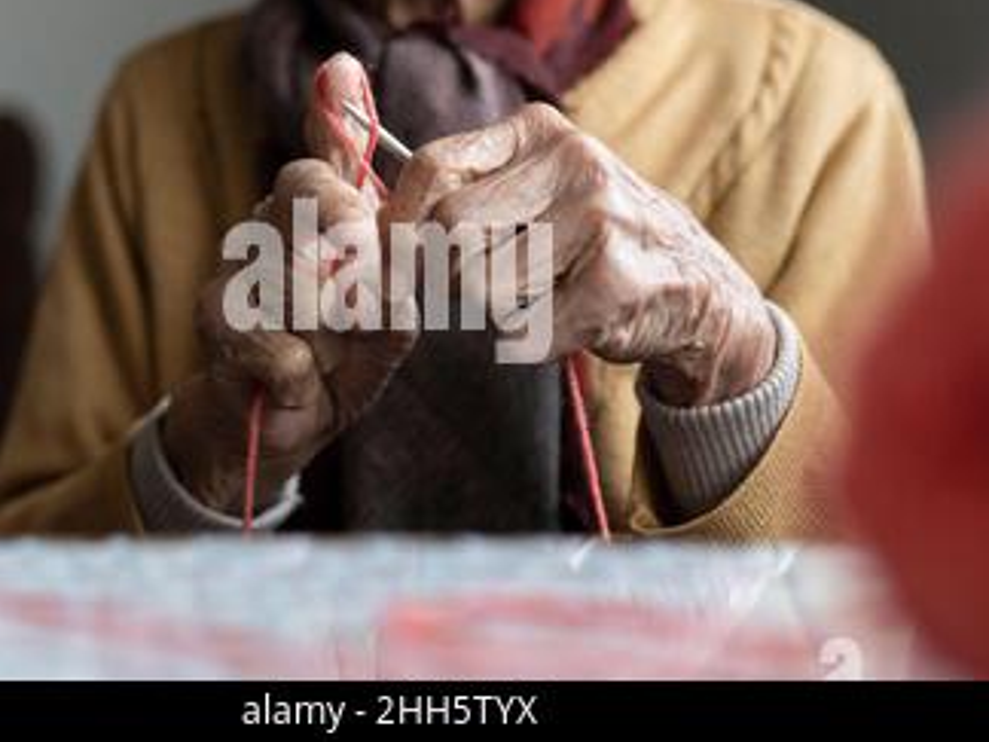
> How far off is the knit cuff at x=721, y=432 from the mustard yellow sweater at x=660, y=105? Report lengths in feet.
0.6 feet.
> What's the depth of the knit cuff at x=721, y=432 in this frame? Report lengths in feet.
4.2 feet.
